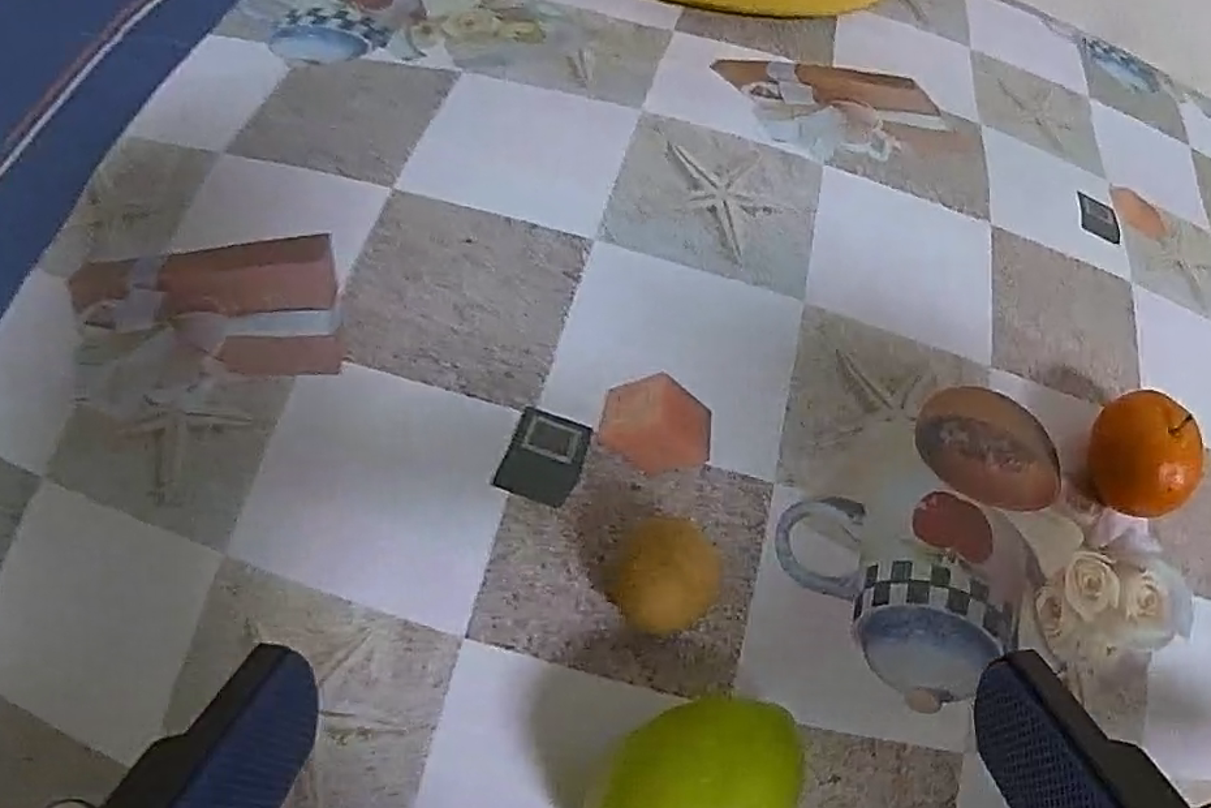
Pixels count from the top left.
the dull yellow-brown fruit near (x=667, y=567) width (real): 26 millimetres
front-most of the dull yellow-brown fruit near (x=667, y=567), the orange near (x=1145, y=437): the dull yellow-brown fruit
